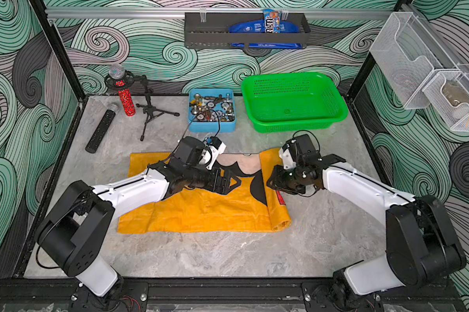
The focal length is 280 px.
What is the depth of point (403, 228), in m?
0.44
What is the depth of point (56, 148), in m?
1.08
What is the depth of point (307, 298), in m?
0.74
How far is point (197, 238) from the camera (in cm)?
85.0
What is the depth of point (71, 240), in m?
0.45
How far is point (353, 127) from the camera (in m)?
1.14
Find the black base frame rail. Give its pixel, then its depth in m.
(81, 294), 0.748 m
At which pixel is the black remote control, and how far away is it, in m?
(107, 118), 1.108 m
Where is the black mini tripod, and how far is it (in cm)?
(149, 109), 108.8 cm
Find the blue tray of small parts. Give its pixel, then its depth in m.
(210, 110), 1.174 m
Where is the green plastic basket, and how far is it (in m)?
(276, 102), 1.202 m
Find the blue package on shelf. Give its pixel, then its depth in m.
(272, 22), 0.914 m
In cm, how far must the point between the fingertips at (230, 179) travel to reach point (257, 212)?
15.1
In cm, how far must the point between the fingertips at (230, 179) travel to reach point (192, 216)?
17.1
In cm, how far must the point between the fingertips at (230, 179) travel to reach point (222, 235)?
17.2
